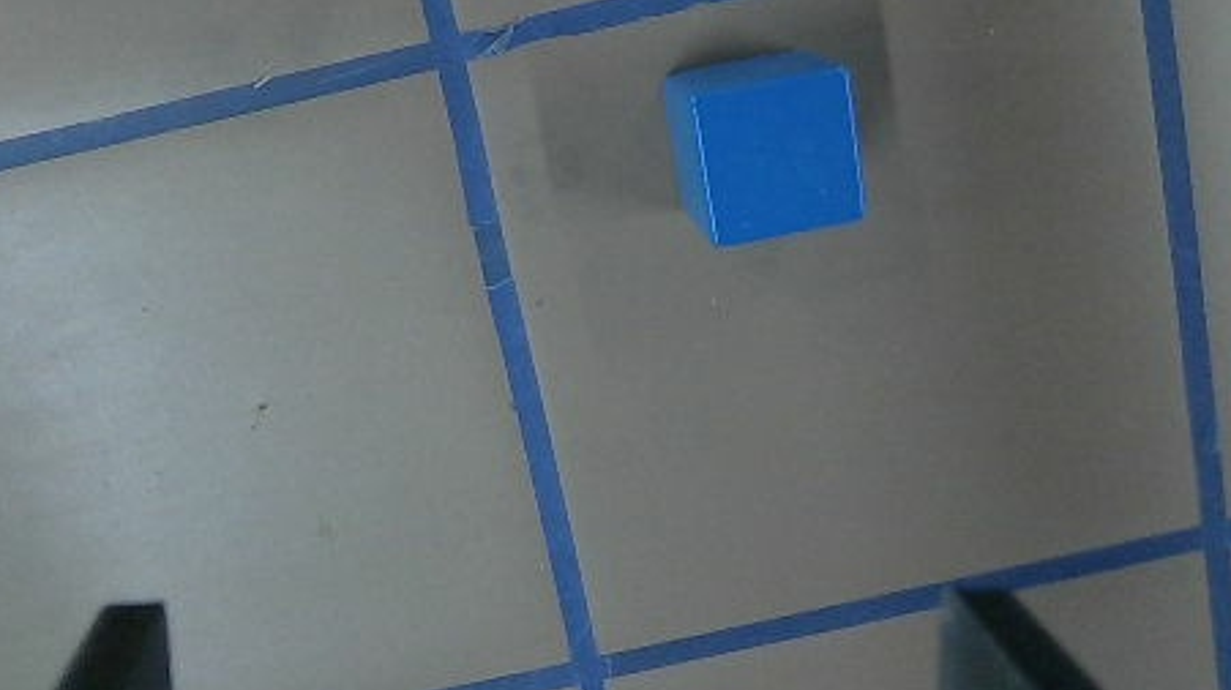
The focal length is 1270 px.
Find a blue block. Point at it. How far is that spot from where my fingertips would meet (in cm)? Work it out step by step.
Where the fingertips would meet: at (546, 623), depth ≈ 16.0 cm
Blue block: at (765, 137), depth ≈ 38.5 cm
Forward = object depth - fingertip depth = 38.5 - 16.0 = 22.5 cm
Right of the fingertips ≈ 8.3 cm
Down from the fingertips ≈ -6.6 cm
Distance = √(forward² + right² + down²) = √(22.5² + 8.3² + (-6.6)²) = 24.9 cm
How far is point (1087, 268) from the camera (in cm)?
44.7
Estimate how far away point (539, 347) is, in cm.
45.2
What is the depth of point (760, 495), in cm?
46.3
